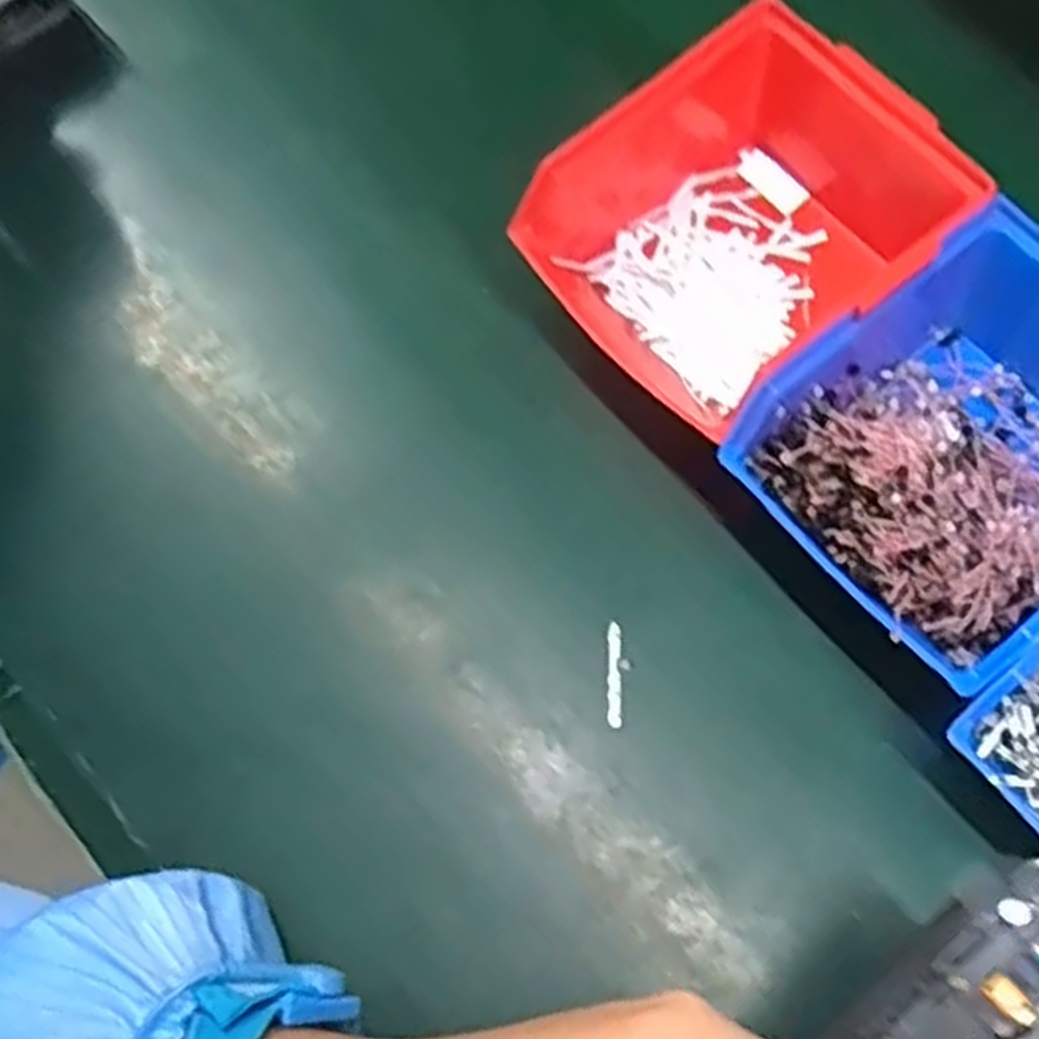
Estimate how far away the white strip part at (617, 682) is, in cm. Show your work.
Opposite edges: (618, 623), (618, 730)
Physical size ≈ 3.9 cm
Apparent size = 730 - 623 = 107 px
Focal length ≈ 1050 px
Distance = focal length * physical size / apparent size = 1050 * 3.9 / 107 = 38.3 cm
